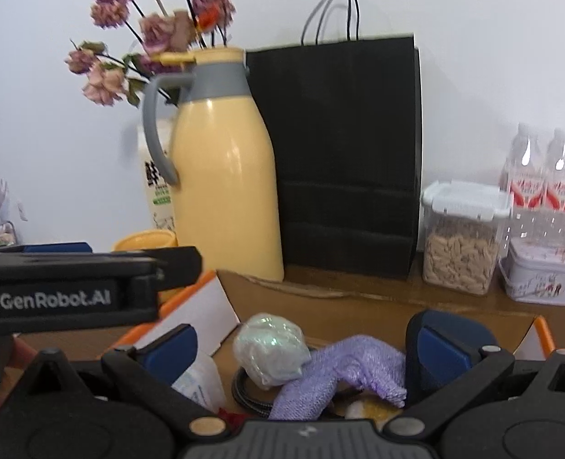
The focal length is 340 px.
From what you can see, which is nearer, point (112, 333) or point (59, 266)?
point (59, 266)

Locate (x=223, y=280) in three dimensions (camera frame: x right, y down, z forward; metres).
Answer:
(-0.064, 0.054, 0.359)

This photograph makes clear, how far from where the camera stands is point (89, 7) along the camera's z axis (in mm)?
698

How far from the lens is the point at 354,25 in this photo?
0.466 m

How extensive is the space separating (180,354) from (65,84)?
1090 millimetres

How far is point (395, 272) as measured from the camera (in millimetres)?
452

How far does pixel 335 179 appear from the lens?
458 millimetres

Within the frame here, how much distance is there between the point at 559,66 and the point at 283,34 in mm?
458

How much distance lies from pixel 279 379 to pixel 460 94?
461 mm

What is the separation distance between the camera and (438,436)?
0.170ft

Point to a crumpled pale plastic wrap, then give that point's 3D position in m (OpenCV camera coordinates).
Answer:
[270, 347], at (-0.010, 0.089, 0.247)

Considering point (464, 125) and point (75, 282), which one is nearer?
point (75, 282)

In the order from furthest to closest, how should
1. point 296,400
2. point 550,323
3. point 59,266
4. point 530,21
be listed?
point 530,21 > point 550,323 > point 296,400 > point 59,266

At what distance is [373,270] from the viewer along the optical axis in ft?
1.534

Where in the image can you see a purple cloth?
[349,369]

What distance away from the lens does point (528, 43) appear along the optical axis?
351mm

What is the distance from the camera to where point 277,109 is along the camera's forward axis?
0.471m

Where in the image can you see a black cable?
(243, 397)

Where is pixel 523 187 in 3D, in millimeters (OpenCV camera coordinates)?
(339, -65, 390)

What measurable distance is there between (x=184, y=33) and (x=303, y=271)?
0.391 metres
